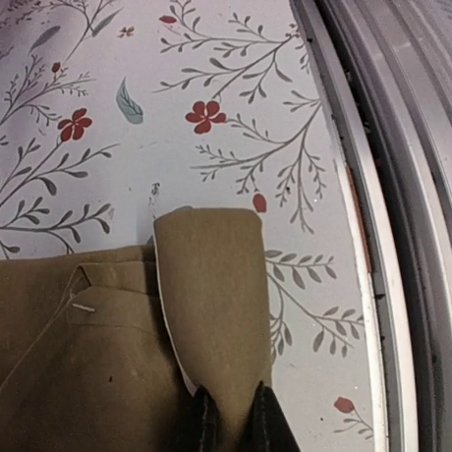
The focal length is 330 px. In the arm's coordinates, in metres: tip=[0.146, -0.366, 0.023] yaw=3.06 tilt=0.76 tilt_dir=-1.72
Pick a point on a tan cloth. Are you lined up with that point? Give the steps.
Tan cloth: pixel (51, 372)
Spot straight below the gripper: (234, 400)
Gap right in the image ≈ -0.064 m
Gap up in the image ≈ 0.004 m
Image right, in the arm's axes = (cos(yaw), sin(yaw)) = (cos(3.06), sin(3.06)) = (-0.997, 0.082)
Image up, in the arm's axes = (-sin(yaw), cos(yaw)) = (-0.082, -0.997)
Move = gap right × image right + gap up × image up = -0.064 × (-0.997, 0.082) + 0.004 × (-0.082, -0.997) = (0.063, -0.009) m
New position = tip + move = (0.146, -0.366) + (0.063, -0.009) = (0.209, -0.375) m
Length of the move = √(0.063² + (-0.009)²) = 0.064 m
Lined up (within 0.02 m)? 0.064 ≥ 0.02, so no
